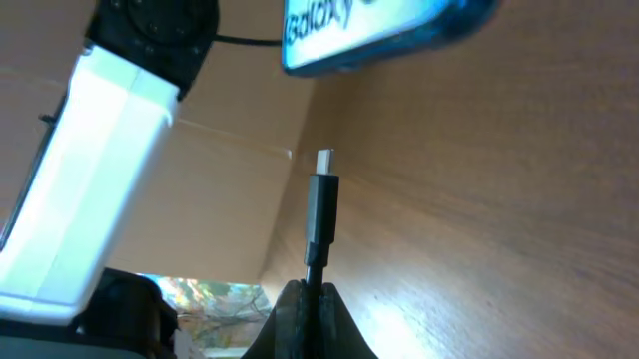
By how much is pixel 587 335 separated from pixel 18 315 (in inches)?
16.22

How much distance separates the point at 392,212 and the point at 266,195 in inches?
18.59

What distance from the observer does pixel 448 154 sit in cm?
42.4

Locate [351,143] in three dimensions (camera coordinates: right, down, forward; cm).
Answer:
(7.0, -7.0, 64.3)

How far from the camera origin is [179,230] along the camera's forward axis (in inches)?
31.72

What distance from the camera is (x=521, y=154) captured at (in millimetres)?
338

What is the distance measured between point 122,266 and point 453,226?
75.0 cm

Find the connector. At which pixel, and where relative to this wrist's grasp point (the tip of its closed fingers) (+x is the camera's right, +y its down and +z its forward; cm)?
(321,203), offset (0.2, -2.8, -0.5)

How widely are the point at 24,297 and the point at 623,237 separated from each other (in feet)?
1.41

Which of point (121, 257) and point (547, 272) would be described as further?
point (121, 257)

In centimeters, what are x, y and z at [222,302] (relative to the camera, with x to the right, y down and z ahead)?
(-67.7, 89.1, 231.7)

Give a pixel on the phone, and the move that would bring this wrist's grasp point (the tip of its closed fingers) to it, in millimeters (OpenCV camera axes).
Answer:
(379, 31), offset (12, -61, -37)

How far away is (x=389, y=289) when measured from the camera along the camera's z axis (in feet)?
1.52

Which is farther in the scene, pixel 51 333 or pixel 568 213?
pixel 568 213

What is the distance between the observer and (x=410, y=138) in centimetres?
49.5

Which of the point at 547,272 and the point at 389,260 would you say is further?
the point at 389,260

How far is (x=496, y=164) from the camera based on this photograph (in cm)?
36.1

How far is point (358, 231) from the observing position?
1.832 ft

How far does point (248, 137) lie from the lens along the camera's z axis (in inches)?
33.38
